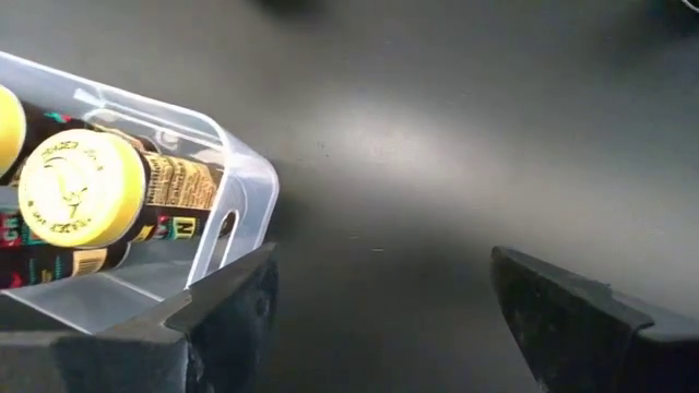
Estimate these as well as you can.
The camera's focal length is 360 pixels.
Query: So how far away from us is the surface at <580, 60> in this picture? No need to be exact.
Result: About 22 centimeters
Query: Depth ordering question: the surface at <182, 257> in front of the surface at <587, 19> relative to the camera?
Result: No
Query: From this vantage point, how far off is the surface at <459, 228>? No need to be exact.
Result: About 22 centimeters
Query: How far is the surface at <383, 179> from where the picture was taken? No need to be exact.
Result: About 24 centimeters
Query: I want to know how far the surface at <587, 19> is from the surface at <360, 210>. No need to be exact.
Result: About 19 centimeters
